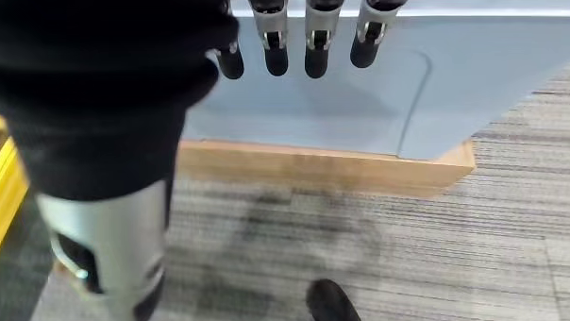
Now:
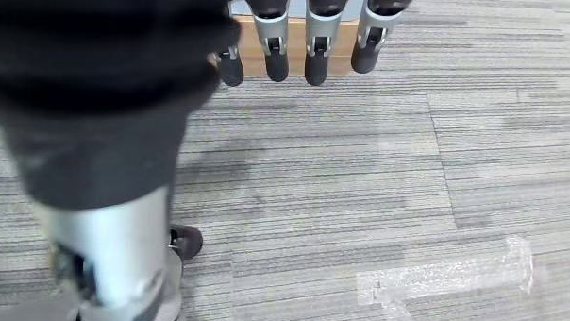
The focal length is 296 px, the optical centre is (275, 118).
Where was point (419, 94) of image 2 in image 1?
[533, 238]
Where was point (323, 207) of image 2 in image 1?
out of view
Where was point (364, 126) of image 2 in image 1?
[452, 274]
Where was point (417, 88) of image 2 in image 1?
[530, 228]
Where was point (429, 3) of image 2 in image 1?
[543, 113]
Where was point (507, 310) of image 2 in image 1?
out of view
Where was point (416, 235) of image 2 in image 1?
out of view
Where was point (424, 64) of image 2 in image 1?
[539, 195]
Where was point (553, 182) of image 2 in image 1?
out of view
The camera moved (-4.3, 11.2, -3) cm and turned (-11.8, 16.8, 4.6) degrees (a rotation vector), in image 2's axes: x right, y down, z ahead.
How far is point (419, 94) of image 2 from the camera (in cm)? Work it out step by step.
Same point in image 1: (533, 238)
Lens distortion: small
With the camera's turn undone = (533, 238) rotated by (11.8, -16.8, -4.6) degrees = (405, 144)
Disparity in y = 144 - 94 = 50 px
Pixels from centre = 144 - 118 = 26 px
Depth = (focal length · move down - pixels from centre · move ahead) / disparity = (296 · 11.2 - 26 · (-3)) / 50 = (3315.2 - (-78)) / 50 = 3393.2 / 50 = 67.9 cm
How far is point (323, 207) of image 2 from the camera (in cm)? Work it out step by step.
Same point in image 1: out of view, so can't triangulate
Estimated depth ≈ 58.2 cm
